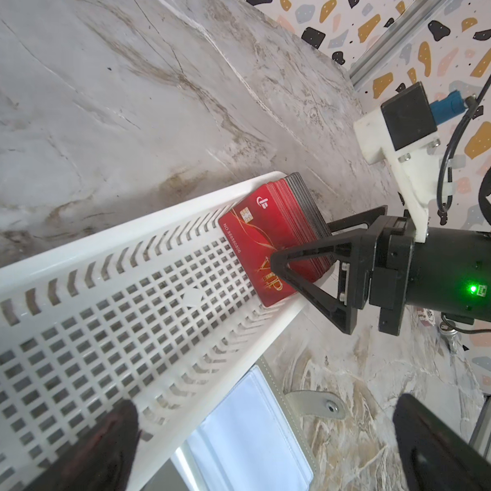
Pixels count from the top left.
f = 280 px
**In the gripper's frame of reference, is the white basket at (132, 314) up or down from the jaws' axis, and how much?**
1.0 inches down

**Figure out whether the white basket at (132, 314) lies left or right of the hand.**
left

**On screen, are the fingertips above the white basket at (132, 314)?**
no

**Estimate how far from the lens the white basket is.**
7.0 inches

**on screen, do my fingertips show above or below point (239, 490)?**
above

